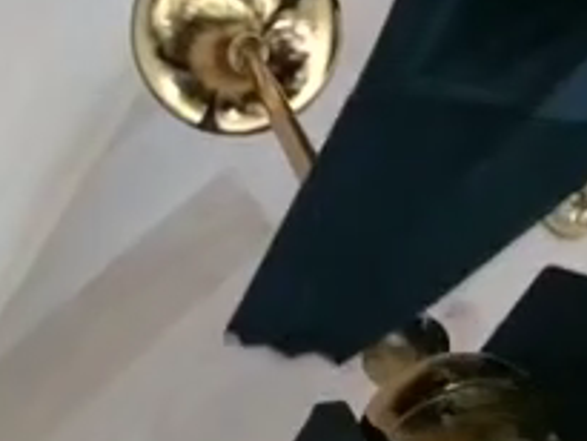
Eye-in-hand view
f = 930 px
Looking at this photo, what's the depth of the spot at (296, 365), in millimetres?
534 millimetres from the camera.

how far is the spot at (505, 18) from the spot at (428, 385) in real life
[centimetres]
4.5 centimetres

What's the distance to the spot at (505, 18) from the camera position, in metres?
It's about 0.112 metres away.

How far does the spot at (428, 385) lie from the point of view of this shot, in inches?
Close to 4.0 inches.

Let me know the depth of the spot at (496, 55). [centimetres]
Estimated at 10.7 centimetres.

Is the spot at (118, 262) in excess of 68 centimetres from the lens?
nope

